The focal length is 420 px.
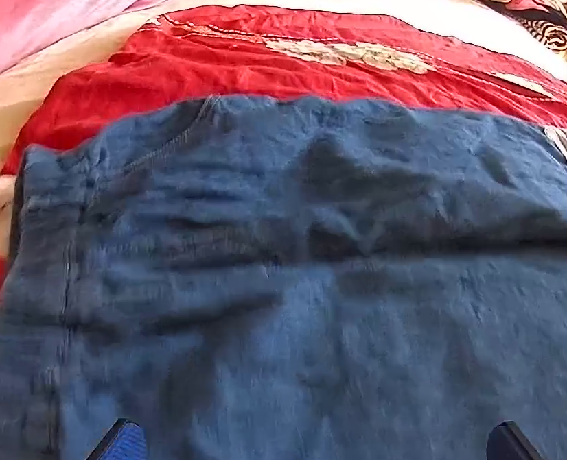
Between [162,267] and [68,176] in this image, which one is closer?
[162,267]

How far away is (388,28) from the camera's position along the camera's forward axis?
2.043 ft

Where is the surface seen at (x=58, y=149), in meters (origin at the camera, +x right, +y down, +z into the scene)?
(-0.167, -0.067, 0.280)

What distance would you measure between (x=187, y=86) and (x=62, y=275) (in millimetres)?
210

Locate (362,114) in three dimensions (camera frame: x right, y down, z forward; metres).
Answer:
(0.055, -0.085, 0.294)

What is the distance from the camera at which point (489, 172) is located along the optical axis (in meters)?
0.29

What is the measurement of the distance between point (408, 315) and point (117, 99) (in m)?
0.27

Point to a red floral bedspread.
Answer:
(321, 57)

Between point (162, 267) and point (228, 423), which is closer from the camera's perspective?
point (228, 423)

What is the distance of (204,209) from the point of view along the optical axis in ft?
0.67

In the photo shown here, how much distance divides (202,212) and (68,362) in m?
0.09

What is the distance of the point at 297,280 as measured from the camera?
0.18 m

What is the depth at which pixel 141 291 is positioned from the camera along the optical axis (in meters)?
0.17

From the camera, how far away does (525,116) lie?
414mm

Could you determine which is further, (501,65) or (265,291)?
(501,65)

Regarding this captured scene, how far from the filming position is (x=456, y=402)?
0.15m

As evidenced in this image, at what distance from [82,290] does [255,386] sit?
8.2 cm

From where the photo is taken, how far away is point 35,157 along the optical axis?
0.21 m
